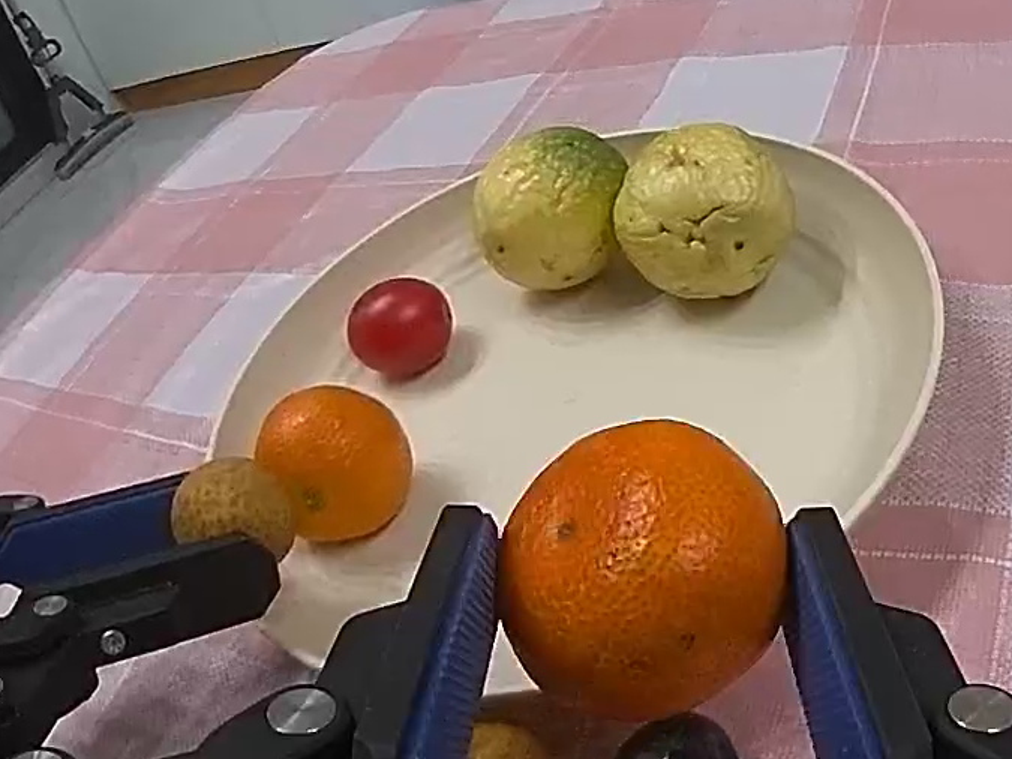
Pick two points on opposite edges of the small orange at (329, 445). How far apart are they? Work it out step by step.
Actual size ≈ 4.0 cm
Edge pixels: (298, 390), (377, 528)
Size in the image = √((377 − 298)² + (528 − 390)²) = 159 px
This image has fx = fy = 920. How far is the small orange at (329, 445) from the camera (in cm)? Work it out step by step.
Distance = focal length × actual size / size in the image = 920 × 4.0 / 159 = 23.1 cm
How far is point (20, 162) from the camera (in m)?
2.42
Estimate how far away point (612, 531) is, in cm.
11.0
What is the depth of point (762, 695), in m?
0.17
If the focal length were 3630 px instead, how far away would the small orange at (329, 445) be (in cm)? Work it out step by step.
Distance = focal length × actual size / size in the image = 3630 × 4.0 / 159 = 91.3 cm
